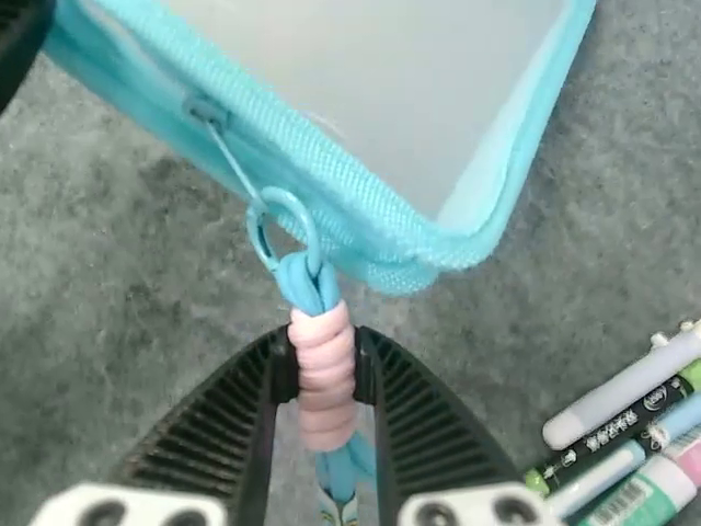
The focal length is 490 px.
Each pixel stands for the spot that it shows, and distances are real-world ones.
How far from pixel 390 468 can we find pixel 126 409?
0.533 feet

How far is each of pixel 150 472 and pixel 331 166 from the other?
3.09 inches

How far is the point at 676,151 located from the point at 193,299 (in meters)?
0.243

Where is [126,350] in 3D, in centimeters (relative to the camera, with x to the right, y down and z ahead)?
(-10.0, 3.7, 21.1)

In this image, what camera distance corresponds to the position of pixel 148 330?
0.698 ft

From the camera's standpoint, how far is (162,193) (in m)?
0.221

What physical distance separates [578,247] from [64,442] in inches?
9.53

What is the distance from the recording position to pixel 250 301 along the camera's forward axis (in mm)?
218

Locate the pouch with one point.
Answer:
(383, 99)

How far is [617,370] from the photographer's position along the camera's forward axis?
0.228 metres

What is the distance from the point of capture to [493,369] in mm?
222

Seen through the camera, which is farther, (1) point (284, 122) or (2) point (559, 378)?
(2) point (559, 378)

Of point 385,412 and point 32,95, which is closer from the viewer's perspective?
point 385,412

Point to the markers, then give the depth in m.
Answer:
[624, 427], 0.214 m

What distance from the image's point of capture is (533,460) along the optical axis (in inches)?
8.53

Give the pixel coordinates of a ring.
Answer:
(282, 226)

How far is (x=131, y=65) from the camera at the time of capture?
128 millimetres

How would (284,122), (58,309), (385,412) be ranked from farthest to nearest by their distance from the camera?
(58,309), (284,122), (385,412)

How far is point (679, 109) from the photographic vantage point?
0.251 m

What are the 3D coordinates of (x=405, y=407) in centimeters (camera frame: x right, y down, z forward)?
(0.9, 2.9, 10.1)
